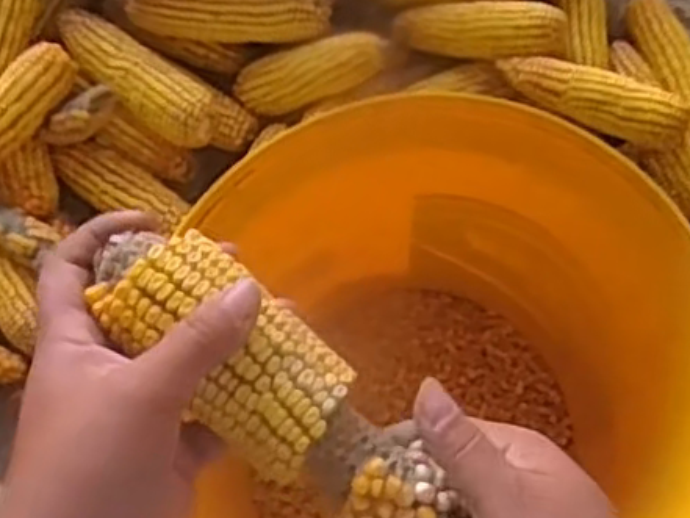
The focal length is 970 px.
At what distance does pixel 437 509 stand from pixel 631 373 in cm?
31.8

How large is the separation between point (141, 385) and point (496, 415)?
0.503m

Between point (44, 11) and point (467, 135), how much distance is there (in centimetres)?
49.3

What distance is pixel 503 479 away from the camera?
13.32 inches

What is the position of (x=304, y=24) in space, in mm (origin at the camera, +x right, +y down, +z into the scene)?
(-35, -203, 842)

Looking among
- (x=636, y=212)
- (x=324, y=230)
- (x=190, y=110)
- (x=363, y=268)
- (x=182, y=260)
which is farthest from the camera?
(x=190, y=110)

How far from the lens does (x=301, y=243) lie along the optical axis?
24.70 inches

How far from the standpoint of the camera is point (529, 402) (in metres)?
0.789

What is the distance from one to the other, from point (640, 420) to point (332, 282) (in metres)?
0.239

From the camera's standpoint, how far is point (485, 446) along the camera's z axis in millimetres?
345

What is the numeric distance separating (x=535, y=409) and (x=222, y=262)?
484mm

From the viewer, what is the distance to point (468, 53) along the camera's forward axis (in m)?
0.838

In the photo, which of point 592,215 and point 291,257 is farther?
point 291,257

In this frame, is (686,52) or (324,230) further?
(686,52)

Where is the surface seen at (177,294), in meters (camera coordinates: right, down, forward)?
(-0.059, 0.013, 0.352)

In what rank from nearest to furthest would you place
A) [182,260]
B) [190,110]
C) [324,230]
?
[182,260]
[324,230]
[190,110]

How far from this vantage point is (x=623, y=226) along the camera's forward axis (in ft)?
1.726

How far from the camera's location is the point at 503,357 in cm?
78.3

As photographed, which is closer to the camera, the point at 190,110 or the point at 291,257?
the point at 291,257

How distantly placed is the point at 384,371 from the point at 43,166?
0.338m

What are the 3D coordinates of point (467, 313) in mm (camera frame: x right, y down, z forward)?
(101, 45, 799)

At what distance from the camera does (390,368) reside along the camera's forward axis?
0.772 meters

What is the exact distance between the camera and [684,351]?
20.71 inches
